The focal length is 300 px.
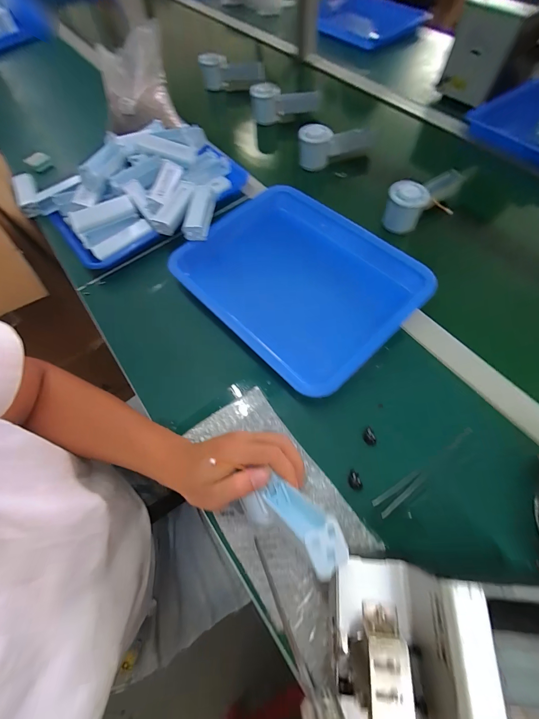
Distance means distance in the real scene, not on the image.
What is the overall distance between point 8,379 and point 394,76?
1.348 meters

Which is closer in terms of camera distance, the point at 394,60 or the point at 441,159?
the point at 441,159

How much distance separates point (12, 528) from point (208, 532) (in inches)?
12.28

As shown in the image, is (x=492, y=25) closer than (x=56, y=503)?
No

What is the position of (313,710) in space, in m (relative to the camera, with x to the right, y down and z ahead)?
(0.015, 0.121, 0.103)

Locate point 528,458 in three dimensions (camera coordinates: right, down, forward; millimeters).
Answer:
(279, 106, 320)

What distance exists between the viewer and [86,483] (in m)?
0.335

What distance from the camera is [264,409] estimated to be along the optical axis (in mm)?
374

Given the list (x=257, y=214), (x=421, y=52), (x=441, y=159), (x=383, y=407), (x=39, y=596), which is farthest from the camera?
(x=421, y=52)

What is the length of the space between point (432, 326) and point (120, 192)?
0.560m

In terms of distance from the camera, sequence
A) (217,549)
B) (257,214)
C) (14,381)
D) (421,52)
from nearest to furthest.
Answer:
(14,381) < (217,549) < (257,214) < (421,52)

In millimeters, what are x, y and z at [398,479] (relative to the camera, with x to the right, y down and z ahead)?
(143, 134, 330)

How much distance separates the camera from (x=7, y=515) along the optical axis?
0.208 meters

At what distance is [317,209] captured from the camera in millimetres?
479

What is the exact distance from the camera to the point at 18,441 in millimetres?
258

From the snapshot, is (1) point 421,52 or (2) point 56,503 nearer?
(2) point 56,503

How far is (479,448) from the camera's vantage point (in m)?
0.331

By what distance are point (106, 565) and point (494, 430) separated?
1.431 ft

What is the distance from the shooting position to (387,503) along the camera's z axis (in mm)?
320

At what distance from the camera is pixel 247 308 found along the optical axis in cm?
62.9

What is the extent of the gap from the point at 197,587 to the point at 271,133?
928 millimetres

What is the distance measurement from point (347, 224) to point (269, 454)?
384 millimetres

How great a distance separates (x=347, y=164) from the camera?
63.1cm
